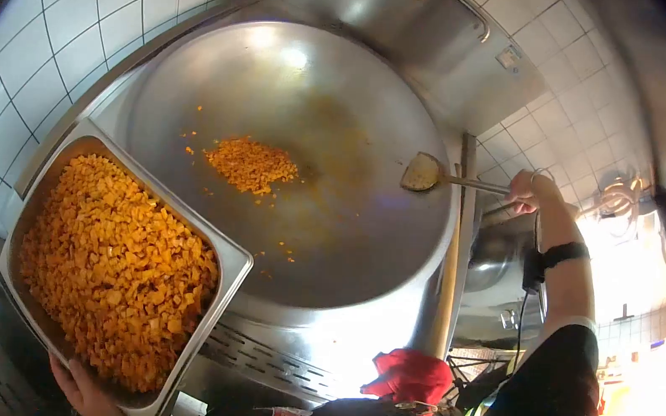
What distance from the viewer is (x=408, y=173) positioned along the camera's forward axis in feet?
2.530

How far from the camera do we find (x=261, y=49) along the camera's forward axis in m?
0.691

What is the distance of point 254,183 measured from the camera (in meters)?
0.699

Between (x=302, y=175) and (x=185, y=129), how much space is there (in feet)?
1.250

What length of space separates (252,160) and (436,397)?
757mm

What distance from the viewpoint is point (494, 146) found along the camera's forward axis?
999mm

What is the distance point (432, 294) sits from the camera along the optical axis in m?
0.598

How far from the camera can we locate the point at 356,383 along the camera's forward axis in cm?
45.3

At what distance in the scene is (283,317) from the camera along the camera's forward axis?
456mm

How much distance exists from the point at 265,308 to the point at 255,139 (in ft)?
1.715

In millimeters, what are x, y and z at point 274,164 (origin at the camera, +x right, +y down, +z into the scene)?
(-173, -132, 751)

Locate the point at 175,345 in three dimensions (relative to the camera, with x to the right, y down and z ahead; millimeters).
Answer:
(-179, 150, 219)

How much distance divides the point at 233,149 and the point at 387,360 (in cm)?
66.8

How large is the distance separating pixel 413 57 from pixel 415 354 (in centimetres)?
116.3

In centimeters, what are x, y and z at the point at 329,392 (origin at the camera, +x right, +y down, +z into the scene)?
(-0.5, 36.7, 42.0)

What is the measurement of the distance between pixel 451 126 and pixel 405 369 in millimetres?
899

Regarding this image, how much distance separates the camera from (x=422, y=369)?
450mm

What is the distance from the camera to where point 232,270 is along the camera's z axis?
0.240 metres
